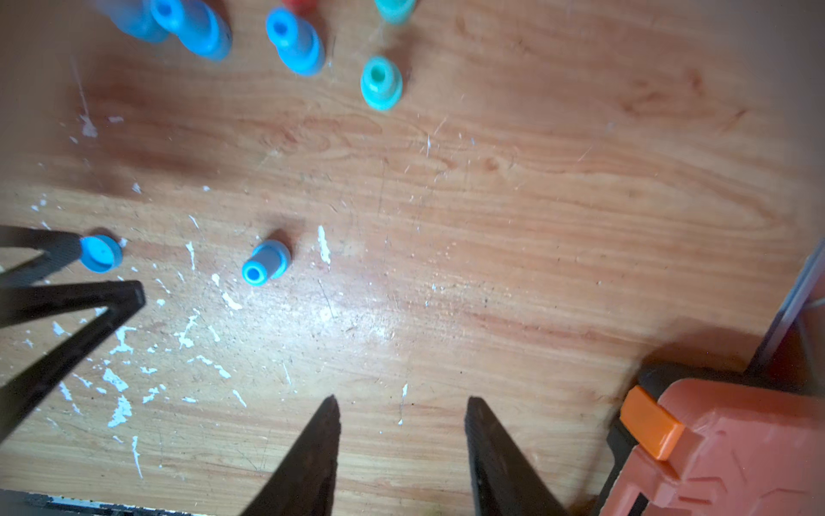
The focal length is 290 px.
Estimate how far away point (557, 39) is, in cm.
18.5
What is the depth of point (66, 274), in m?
0.226
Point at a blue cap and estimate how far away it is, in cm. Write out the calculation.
Position in the image: (101, 253)
Edge pixels: (101, 234), (101, 273)
Size in pixels = 273 - 234 = 39 px
Actual size: about 2.9 cm
Distance from the camera = focal length * actual size / size in pixels = 290 * 2.9 / 39 = 21.6 cm
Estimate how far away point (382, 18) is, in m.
0.182
